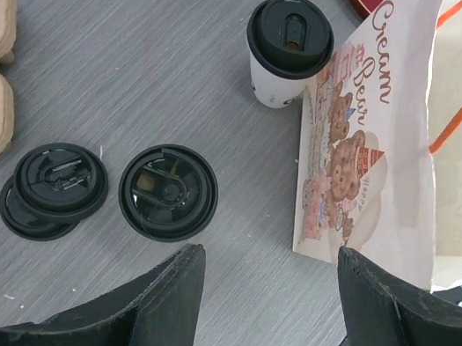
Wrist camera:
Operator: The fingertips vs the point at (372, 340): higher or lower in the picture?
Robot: higher
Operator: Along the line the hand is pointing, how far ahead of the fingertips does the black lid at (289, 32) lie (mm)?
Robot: 266
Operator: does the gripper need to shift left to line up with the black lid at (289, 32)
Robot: no
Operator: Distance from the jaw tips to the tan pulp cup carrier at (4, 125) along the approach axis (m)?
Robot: 0.214
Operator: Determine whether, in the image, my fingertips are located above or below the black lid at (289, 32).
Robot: below
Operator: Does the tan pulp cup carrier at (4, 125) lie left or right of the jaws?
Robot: left
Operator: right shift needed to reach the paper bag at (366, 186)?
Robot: yes
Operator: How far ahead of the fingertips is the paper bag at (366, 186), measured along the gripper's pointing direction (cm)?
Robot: 9.4
